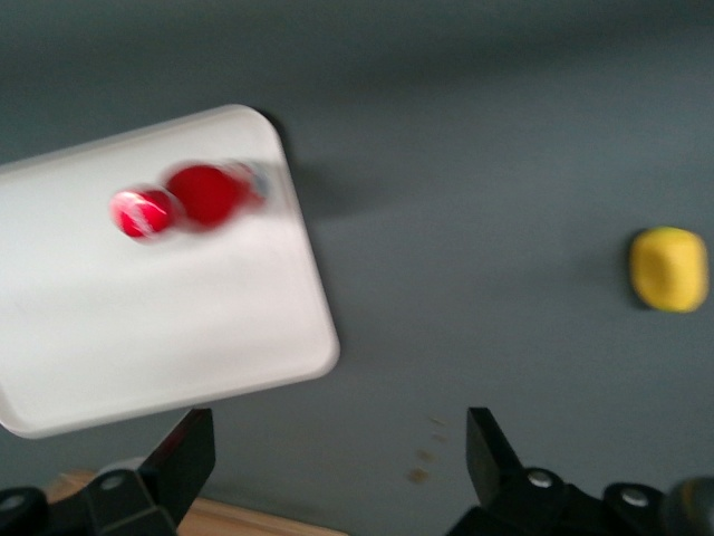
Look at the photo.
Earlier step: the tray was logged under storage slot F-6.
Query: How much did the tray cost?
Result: I can't tell the tray's price from the photo.
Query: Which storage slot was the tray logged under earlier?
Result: The tray was logged under storage slot F-6.
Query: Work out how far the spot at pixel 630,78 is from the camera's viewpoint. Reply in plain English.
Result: Roughly 37.8 centimetres.
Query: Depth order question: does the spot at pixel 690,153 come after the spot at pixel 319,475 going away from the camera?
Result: No
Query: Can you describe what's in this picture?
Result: A blurry red and clear bottle-like object lies on a white tray on a grey surface, with a small yellow object to the right and black gripper fingers at the bottom edge.
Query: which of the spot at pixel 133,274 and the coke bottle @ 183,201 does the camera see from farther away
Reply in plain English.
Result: the spot at pixel 133,274
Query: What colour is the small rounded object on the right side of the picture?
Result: Yellow
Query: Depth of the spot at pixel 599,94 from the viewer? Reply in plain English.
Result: I'd estimate 38.2 centimetres.
